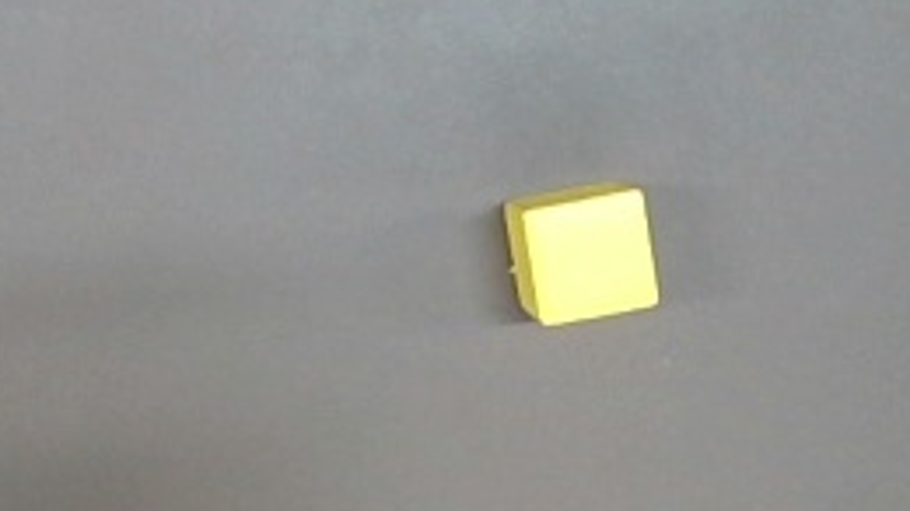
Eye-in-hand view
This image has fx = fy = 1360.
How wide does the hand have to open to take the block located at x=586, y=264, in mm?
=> 55 mm.
